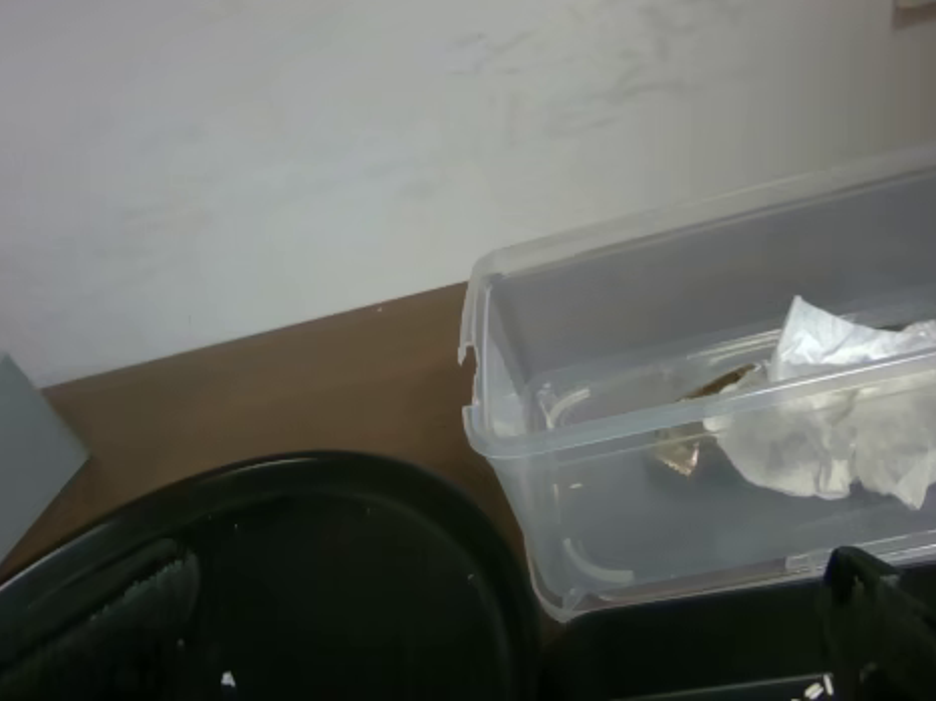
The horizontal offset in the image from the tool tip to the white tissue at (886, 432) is sixteen centimetres to the right.
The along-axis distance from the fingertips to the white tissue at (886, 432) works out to sixteen centimetres.
